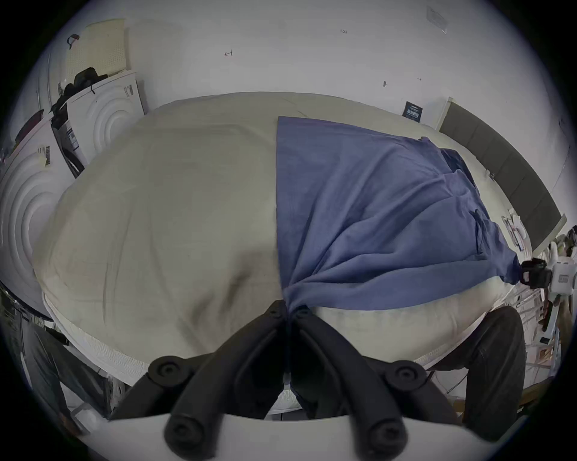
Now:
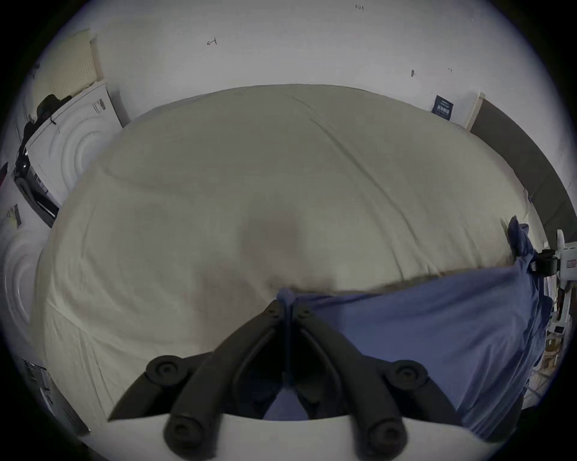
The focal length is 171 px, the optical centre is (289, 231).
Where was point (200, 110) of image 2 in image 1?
[223, 103]
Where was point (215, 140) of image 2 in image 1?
[243, 115]
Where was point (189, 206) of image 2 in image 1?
[237, 133]
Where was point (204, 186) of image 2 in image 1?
[244, 128]
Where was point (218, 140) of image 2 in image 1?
[245, 116]
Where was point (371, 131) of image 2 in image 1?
[334, 117]
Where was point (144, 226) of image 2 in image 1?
[209, 139]
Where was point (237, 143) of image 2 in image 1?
[257, 117]
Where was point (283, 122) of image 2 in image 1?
[281, 111]
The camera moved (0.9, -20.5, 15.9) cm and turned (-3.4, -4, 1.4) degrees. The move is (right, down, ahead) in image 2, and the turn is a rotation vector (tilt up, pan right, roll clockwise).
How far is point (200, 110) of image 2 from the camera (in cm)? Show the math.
In image 1: (223, 103)
Lens distortion: too large to triangulate
Depth by eye ≈ 36.8 cm
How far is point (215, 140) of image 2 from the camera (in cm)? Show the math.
In image 1: (243, 115)
Lens distortion: too large to triangulate
Depth by eye ≈ 23.8 cm
